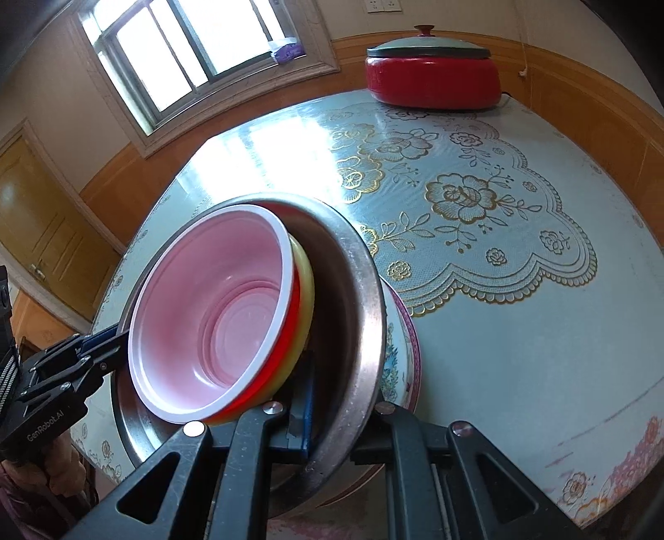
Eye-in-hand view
Q: From the camera, how far is the spot at pixel (264, 100)?
Options: 42.8 inches | 85.3 inches | 21.5 inches
A: 42.8 inches
Q: Quick one: depth of the spot at pixel (416, 478)?
Options: 1.8 inches | 1.2 inches
A: 1.8 inches
Q: Depth estimate for the spot at pixel (374, 279), please.
Options: 3.6 inches | 6.8 inches
A: 3.6 inches
Q: Can you tell if the spot at pixel (272, 438) is closer to the camera than the spot at pixel (171, 117)?
Options: No | Yes
A: Yes
Q: Say the depth of the spot at pixel (469, 238).
Options: 4.0 inches | 8.5 inches | 0.9 inches | 1.8 inches
A: 8.5 inches
Q: The spot at pixel (277, 452) — depth?
Options: 2.5 inches | 0.5 inches | 1.1 inches | 0.2 inches
A: 2.5 inches
Q: How far would I have to move to get from the spot at pixel (374, 279) to the spot at pixel (277, 452) in a straight line?
Options: 2.7 inches | 0.9 inches | 1.5 inches
A: 2.7 inches
